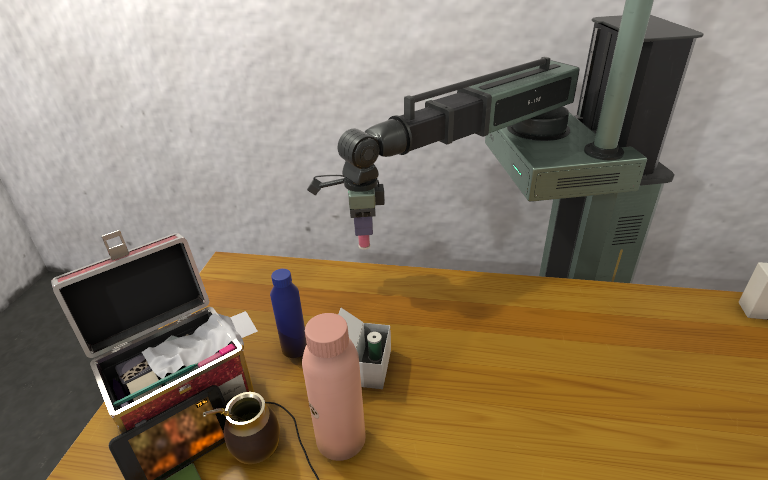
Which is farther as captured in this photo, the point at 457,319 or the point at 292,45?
the point at 292,45

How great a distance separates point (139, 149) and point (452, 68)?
1.283 meters

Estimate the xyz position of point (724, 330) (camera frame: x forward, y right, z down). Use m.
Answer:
(1.014, 0.686, 0.182)

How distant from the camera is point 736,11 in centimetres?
142.4

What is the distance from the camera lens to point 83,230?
2.335 meters

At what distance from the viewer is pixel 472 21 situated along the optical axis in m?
1.552

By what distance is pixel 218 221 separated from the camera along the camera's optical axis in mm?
2171

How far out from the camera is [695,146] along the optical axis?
5.434 feet

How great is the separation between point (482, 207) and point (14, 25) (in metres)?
1.827

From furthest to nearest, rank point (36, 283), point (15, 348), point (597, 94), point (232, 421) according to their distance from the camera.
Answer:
1. point (36, 283)
2. point (15, 348)
3. point (597, 94)
4. point (232, 421)

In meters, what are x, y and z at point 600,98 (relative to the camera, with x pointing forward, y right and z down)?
(1.294, 0.557, -0.364)

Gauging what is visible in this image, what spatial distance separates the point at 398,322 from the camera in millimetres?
1062

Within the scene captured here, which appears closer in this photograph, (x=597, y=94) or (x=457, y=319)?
(x=457, y=319)

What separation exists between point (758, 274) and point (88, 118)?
87.31 inches

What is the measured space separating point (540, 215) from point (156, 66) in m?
1.508

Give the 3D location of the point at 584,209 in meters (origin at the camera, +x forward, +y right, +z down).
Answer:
(1.409, 0.562, -0.085)

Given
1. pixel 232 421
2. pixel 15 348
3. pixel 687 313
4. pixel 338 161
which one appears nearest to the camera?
pixel 232 421

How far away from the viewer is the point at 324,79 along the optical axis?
173.4 cm

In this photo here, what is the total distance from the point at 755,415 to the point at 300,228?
5.379ft

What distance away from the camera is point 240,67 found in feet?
5.773

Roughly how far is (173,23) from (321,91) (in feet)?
1.785

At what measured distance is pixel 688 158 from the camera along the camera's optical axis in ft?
5.521

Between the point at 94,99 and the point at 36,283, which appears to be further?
the point at 36,283
